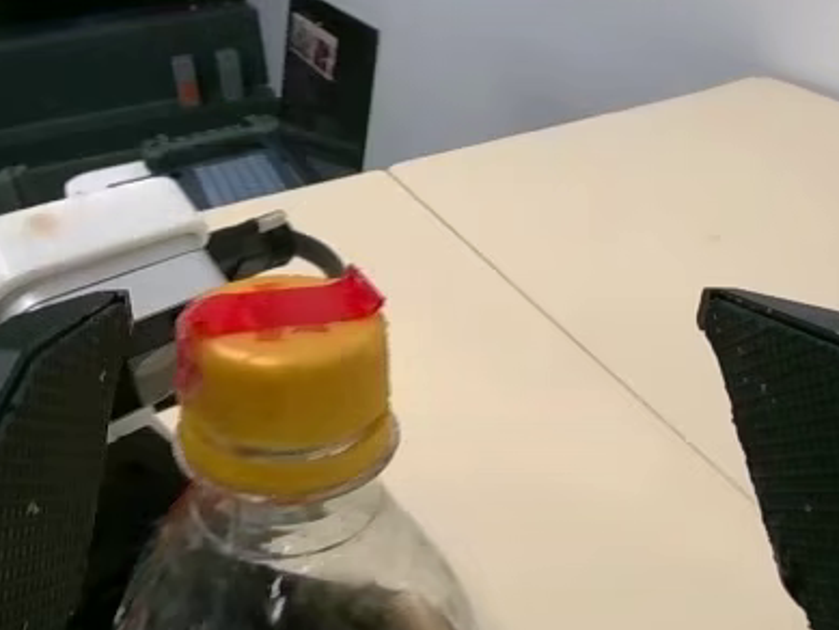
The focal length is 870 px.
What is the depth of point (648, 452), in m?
0.39
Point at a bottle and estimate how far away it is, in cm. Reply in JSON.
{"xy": [294, 618], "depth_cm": 11.5}
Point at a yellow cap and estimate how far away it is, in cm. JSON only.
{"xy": [285, 406], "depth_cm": 10.4}
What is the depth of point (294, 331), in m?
0.11
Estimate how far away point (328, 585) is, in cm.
11.6
